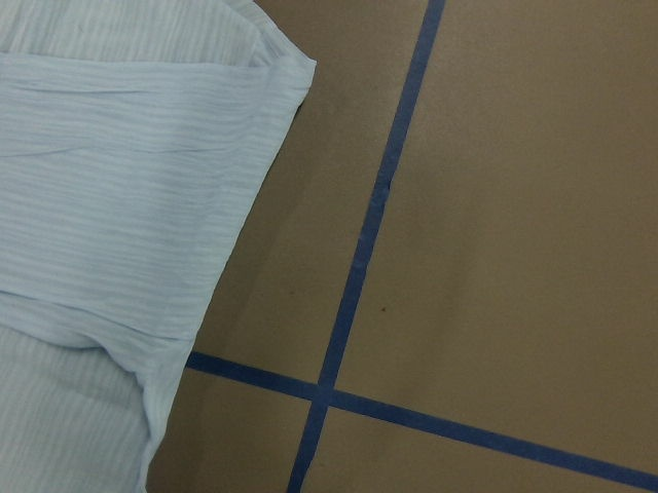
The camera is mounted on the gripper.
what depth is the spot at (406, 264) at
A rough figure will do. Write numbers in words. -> Twenty-eight centimetres
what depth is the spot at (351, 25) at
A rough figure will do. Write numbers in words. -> Twenty-nine centimetres
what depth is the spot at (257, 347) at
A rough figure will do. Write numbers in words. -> Twenty-seven centimetres
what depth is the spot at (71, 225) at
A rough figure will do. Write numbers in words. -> Twenty-seven centimetres
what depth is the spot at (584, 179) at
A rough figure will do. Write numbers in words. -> Twenty-nine centimetres
